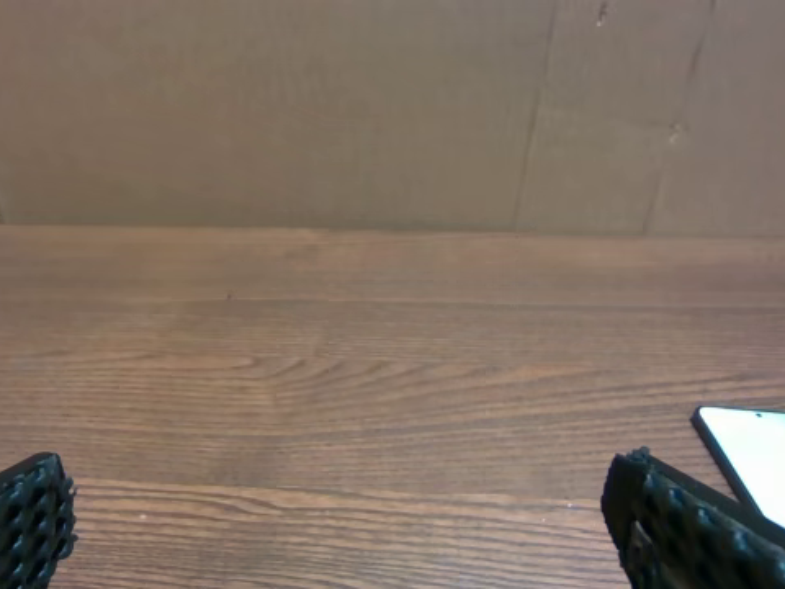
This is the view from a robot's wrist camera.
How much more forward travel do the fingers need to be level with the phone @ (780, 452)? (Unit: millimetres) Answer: Moving straight along its axis, the tool tip reaches the level of the phone @ (780, 452) after 166 millimetres.
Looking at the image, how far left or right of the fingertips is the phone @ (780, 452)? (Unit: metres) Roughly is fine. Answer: The lateral move that lines the hand up with the phone @ (780, 452) is 0.26 metres right.
